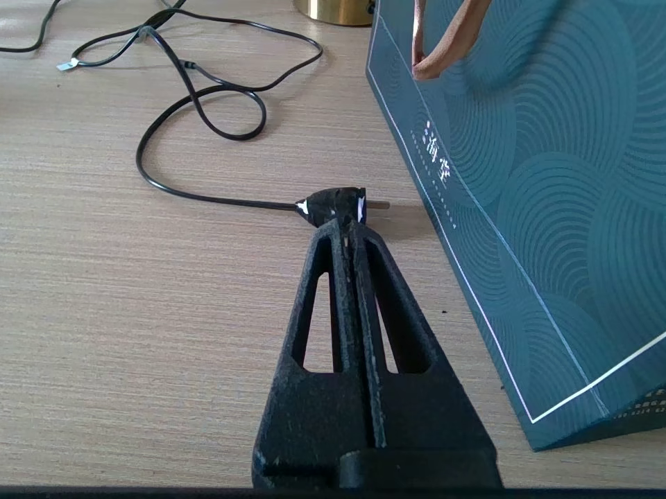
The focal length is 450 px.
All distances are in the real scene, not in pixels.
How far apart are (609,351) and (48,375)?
0.250 meters

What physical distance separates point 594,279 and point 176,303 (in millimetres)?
201

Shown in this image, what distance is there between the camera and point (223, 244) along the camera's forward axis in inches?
10.80

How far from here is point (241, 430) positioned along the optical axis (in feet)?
0.691

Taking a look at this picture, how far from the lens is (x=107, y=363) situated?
0.225m

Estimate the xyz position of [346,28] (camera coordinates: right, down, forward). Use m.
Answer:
(0.013, -0.215, 0.438)

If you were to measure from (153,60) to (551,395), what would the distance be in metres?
0.392

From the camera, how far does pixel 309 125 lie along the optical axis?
0.347 m

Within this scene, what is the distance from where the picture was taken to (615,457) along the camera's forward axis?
0.719ft

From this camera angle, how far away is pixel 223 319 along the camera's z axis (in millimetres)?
245

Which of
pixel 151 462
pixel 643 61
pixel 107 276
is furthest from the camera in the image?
pixel 107 276

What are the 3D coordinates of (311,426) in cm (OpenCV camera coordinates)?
(-0.3, 2.8, 7.0)

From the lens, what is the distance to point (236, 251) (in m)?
0.272

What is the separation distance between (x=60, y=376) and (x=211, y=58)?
0.297 metres

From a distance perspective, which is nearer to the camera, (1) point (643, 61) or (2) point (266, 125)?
(1) point (643, 61)

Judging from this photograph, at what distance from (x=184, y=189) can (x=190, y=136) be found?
0.055 metres

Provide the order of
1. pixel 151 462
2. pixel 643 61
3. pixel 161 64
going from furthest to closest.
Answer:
pixel 161 64
pixel 151 462
pixel 643 61

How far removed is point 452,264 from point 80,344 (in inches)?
8.41

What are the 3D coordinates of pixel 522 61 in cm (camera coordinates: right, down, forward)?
(7.5, -7.5, 18.3)

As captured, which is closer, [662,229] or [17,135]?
[662,229]

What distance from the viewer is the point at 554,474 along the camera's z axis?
212 mm

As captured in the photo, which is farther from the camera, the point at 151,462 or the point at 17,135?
the point at 17,135

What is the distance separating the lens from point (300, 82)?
379 millimetres
